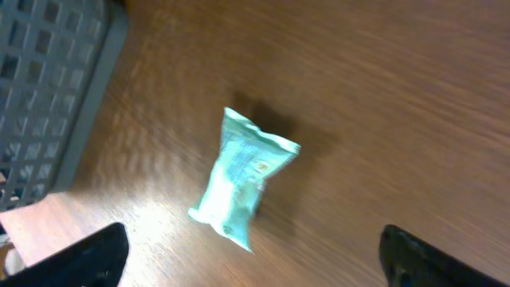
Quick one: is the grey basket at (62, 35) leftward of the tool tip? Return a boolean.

true

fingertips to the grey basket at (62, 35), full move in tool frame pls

left: 9.0 inches, then up: 2.4 inches, then forward: 10.1 inches

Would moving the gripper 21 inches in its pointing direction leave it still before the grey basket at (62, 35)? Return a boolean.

false

